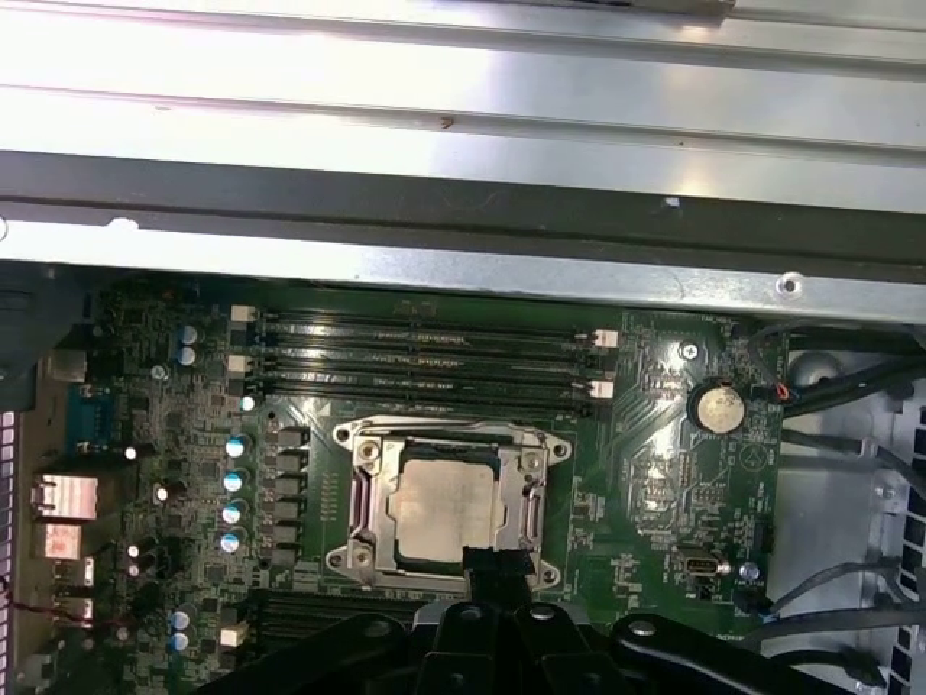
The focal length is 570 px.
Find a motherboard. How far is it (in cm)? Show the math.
Position in the image: (287, 456)
Edge pixels: (36, 480), (772, 507)
Size in pixels = √((772 - 36)² + (507 - 480)²) = 736 px
True size ≈ 30.8 cm
Distance from the camera = focal length · true size / size in pixels = 570 · 30.8 / 736 = 23.9 cm
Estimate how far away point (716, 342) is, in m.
0.249
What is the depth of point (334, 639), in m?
0.105
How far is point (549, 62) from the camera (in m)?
0.271
